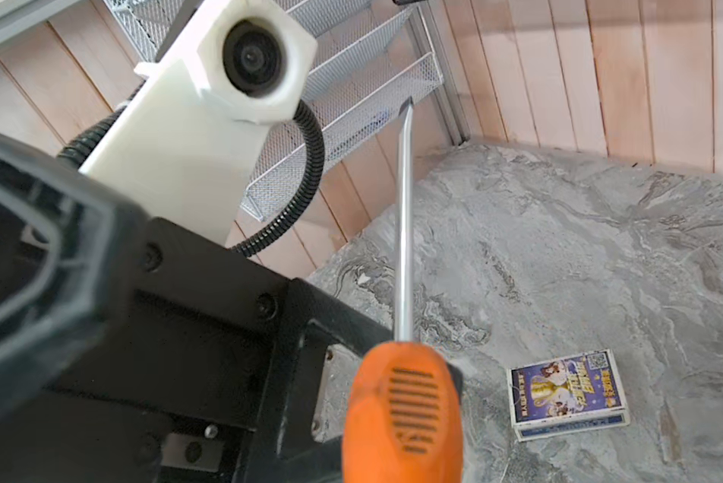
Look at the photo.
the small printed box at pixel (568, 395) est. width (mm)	60
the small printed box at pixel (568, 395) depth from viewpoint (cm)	41
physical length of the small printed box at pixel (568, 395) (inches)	3
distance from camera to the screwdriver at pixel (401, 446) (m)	0.09
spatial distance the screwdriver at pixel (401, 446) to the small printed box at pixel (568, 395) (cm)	36
